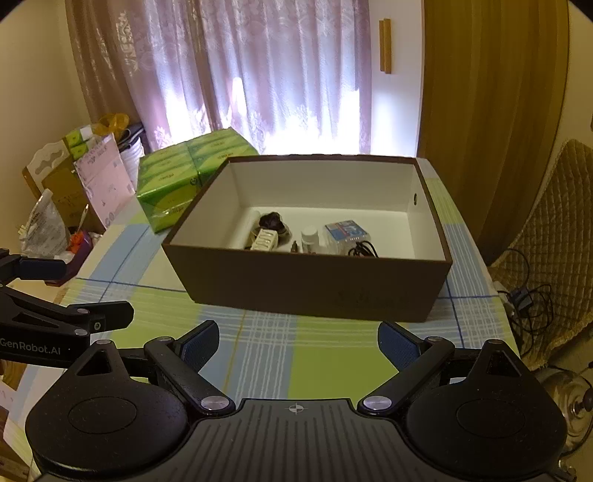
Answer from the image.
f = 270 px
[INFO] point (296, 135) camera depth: 1.498 m.
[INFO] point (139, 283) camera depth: 0.434 m.
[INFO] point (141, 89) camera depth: 1.257 m.
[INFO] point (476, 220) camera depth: 0.787 m.
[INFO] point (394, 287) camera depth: 0.294 m.
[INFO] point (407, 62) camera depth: 0.604 m.
